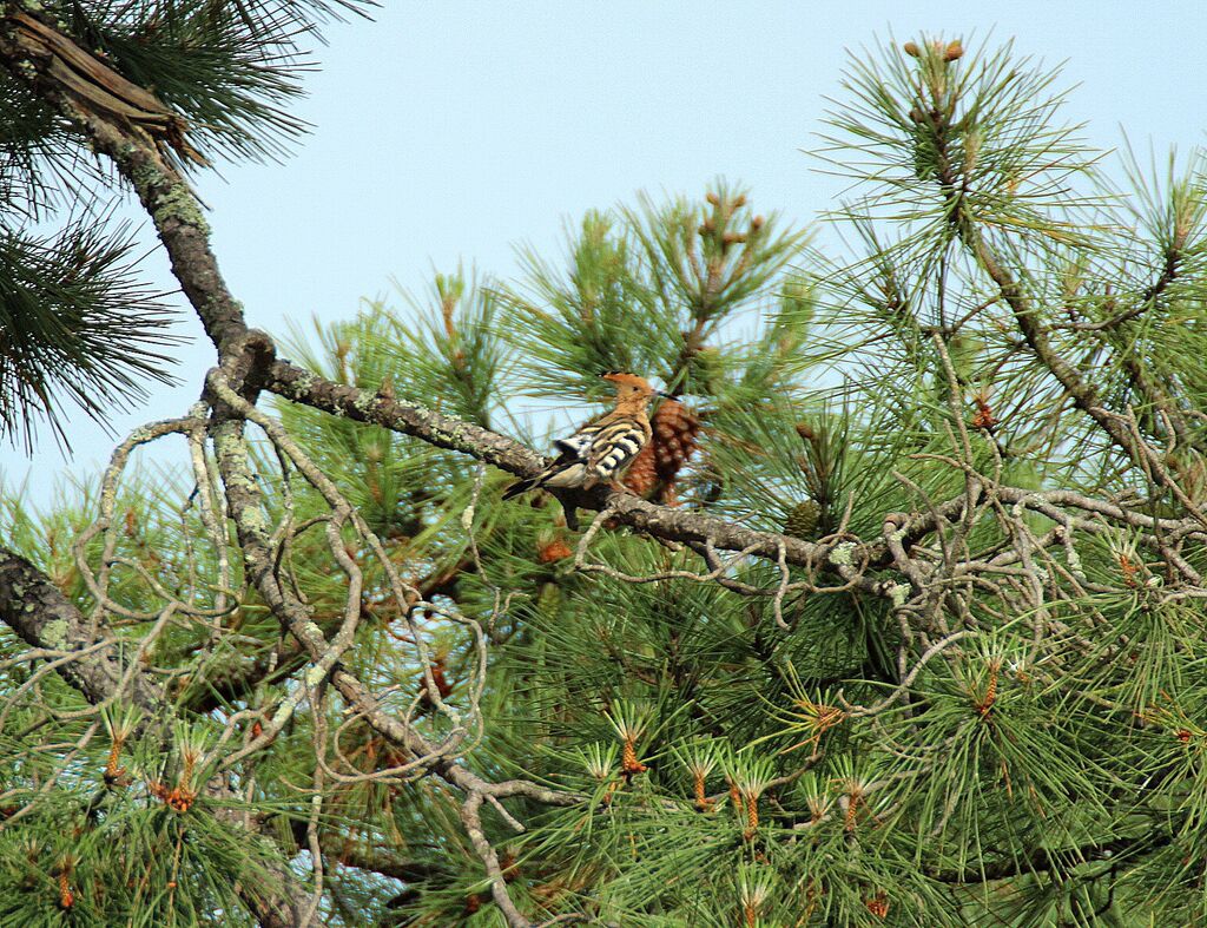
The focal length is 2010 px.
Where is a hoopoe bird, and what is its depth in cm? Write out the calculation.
Pixel: (599, 443)
Edge pixels: (505, 499), (657, 390)
Size in the image = sqrt((657 - 505)^2 + (499 - 390)^2) = 187 px
Physical size: about 23.4 cm
Depth = focal length * physical size / size in the image = 2010 * 23.4 / 187 = 251.5 cm
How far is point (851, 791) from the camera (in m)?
1.85
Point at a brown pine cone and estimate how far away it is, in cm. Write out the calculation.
Pixel: (664, 453)
Edge pixels: (646, 497), (684, 406)
Size in the image = sqrt((684 - 646)^2 + (497 - 406)^2) = 99 px
Physical size: about 14.2 cm
Depth = focal length * physical size / size in the image = 2010 * 14.2 / 99 = 288.3 cm
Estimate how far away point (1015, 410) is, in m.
2.35
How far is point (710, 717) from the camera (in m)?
2.30
